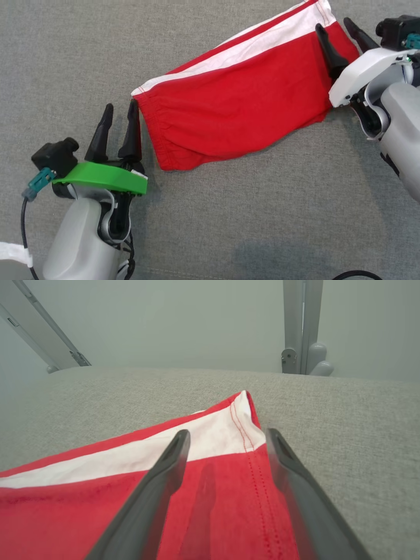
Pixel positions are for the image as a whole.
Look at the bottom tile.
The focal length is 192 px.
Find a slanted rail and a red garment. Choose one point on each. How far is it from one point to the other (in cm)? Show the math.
Slanted rail: at (30, 323), depth ≈ 77.1 cm
Red garment: at (50, 512), depth ≈ 13.2 cm
Gap in the image plane ≈ 83.6 cm
Depth gap = 77.1 - 13.2 = 63.9 cm
Distance = sqrt(gap in the image plane^2 + depth gap^2) = sqrt(83.6^2 + 63.9^2) = 105.2 cm
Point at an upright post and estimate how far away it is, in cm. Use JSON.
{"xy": [298, 323], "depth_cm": 41.9}
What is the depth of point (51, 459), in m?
0.18
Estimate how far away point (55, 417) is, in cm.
25.0
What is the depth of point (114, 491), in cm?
13.3
